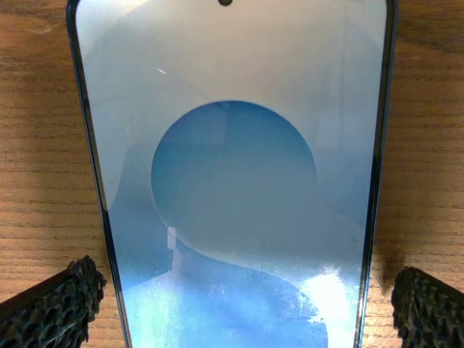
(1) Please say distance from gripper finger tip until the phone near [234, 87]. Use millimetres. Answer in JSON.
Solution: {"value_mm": 58}
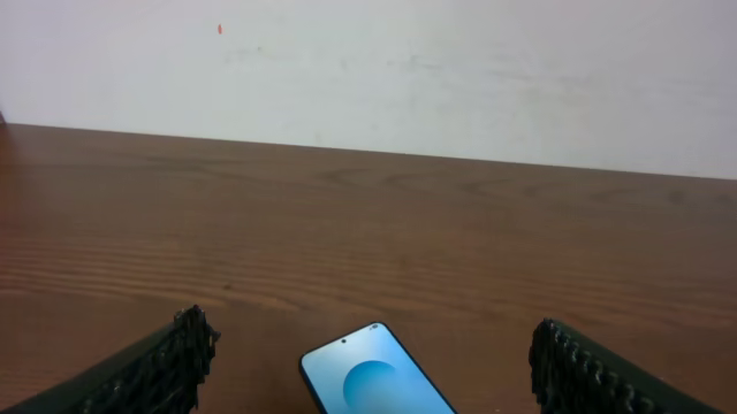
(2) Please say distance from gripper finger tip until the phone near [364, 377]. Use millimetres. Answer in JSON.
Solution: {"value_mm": 183}
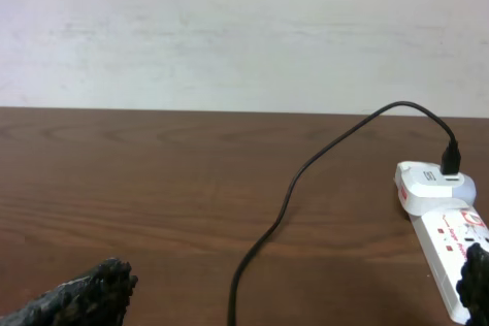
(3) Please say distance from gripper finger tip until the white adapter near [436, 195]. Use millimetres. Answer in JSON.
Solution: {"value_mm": 273}
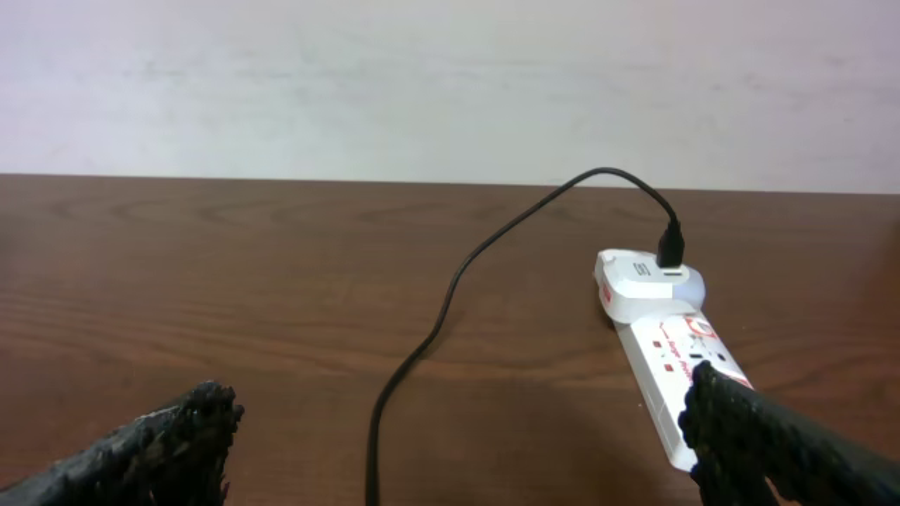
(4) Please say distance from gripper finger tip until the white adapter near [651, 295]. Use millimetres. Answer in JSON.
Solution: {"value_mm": 273}
